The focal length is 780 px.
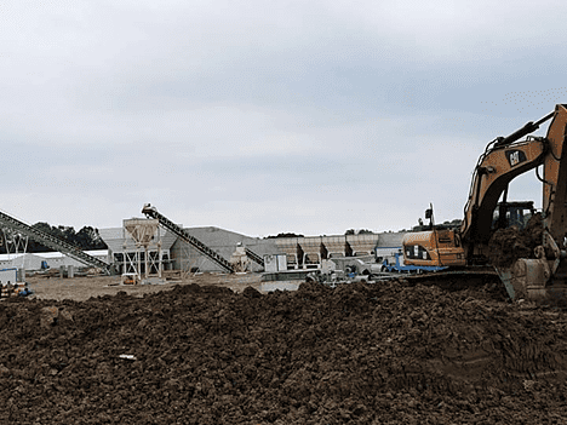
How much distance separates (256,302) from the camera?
13.2m

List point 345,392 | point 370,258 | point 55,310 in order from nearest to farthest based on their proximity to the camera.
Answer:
point 345,392 → point 55,310 → point 370,258

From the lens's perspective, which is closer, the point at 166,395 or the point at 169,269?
the point at 166,395

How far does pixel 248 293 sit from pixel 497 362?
5.16m

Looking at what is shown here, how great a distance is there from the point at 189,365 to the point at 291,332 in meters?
1.59

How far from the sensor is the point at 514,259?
13414 mm

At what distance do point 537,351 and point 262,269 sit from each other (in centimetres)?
5966

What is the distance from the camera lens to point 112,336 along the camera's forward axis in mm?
12426

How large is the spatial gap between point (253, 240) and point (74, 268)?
18.4 meters

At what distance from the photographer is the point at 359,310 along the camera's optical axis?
12.0 m

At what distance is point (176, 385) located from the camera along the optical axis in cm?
1025

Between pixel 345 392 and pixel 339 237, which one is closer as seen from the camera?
pixel 345 392

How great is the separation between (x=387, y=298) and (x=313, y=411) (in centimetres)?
351

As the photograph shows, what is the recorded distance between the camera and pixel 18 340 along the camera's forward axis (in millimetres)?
13032

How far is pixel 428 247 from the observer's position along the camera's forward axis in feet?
58.7

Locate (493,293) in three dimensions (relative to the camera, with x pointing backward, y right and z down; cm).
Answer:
(-1413, 381, 147)

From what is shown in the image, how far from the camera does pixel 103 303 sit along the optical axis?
14.6m

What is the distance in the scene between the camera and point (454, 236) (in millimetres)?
17190

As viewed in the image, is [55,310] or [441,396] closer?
[441,396]

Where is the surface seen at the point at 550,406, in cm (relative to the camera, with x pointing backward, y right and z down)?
(-930, 318, 231)

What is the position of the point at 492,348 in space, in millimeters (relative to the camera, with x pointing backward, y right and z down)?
(-10343, 2770, 1798)

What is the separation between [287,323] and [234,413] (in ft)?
9.22

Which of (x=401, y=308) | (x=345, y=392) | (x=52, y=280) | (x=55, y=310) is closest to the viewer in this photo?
(x=345, y=392)
